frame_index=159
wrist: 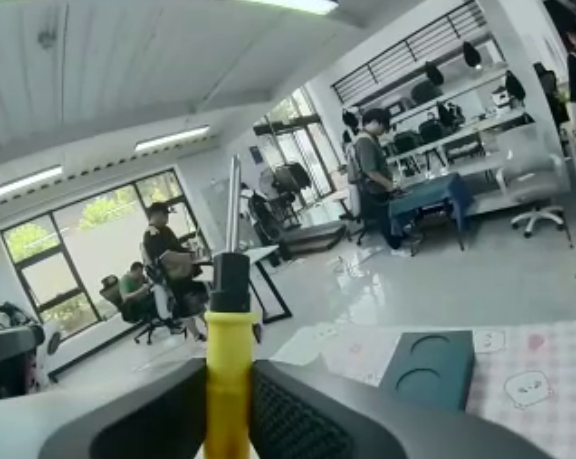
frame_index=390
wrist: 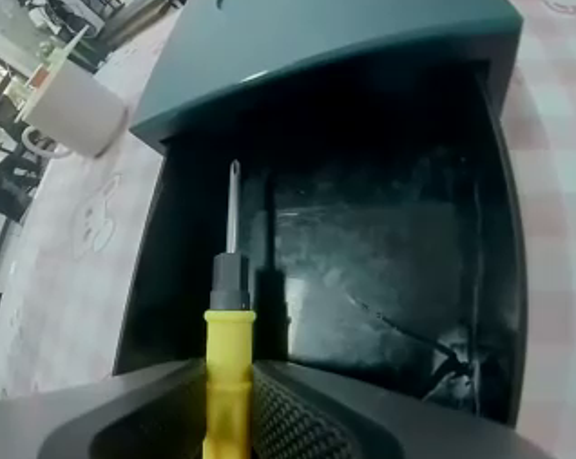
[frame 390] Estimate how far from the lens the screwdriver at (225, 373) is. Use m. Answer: 0.10 meters
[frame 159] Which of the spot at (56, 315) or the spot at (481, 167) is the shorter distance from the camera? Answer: The spot at (481, 167)
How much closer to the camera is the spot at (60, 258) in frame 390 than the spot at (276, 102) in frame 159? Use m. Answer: 4.33 meters
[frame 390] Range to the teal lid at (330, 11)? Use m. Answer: 0.08 meters
